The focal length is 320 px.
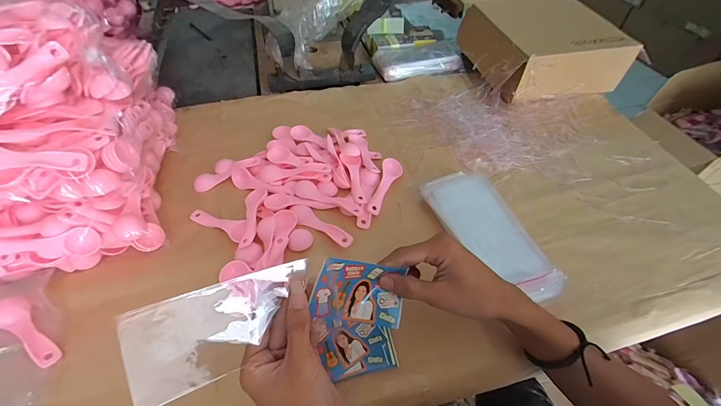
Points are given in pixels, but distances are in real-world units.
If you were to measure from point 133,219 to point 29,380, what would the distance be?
190 mm

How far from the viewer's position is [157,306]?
241 mm

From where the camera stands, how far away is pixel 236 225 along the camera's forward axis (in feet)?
1.452

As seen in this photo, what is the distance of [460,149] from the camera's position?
0.561 meters

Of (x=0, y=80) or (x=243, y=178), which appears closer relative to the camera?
(x=0, y=80)

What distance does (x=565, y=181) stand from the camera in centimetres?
53.3

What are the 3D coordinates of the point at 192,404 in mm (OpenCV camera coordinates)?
(-167, 201, 316)

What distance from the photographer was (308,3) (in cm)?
81.4

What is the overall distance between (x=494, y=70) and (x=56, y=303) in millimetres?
802

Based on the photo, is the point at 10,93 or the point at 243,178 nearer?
the point at 10,93

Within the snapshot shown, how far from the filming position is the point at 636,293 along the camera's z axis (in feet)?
1.372

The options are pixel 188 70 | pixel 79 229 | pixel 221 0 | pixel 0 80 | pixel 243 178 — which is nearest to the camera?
pixel 0 80

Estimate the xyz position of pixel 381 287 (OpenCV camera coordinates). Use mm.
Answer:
(20, 82, 305)

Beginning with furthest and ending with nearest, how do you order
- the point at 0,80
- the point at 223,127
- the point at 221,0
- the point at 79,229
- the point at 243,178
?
the point at 221,0 → the point at 223,127 → the point at 243,178 → the point at 79,229 → the point at 0,80

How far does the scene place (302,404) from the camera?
244mm

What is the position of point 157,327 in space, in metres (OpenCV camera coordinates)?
(-0.152, 0.093, 0.238)

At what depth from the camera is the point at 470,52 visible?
72.2cm

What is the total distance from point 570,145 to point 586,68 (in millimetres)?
306

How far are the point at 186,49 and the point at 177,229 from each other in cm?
60.3

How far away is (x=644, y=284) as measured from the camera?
0.427m

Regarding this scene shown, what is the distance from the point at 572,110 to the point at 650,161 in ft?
0.556

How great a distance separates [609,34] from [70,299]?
1.111 m
